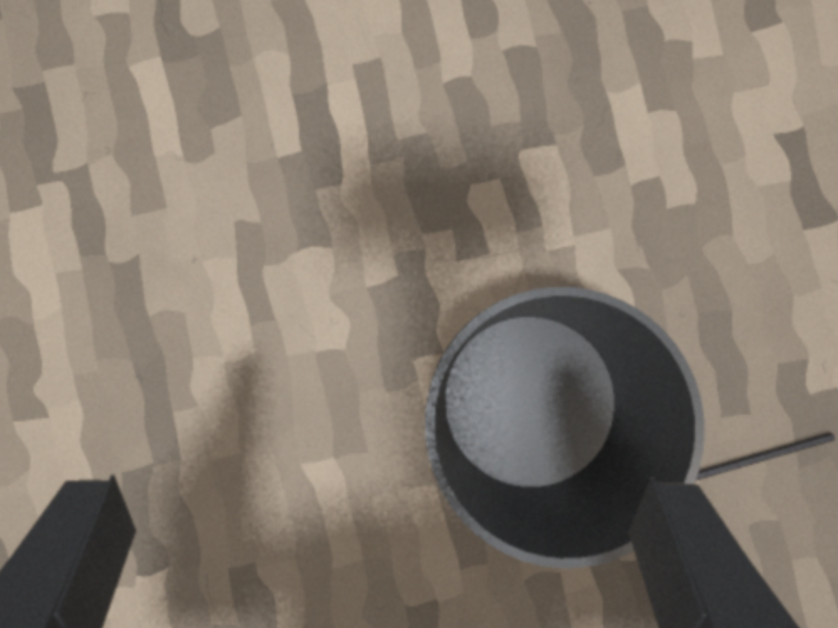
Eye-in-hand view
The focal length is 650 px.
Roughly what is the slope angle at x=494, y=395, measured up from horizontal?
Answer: 0 deg.
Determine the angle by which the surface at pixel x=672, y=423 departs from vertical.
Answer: 4 deg.
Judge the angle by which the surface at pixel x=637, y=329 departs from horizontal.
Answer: 87 deg.
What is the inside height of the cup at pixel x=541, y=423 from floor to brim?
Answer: 49 mm.
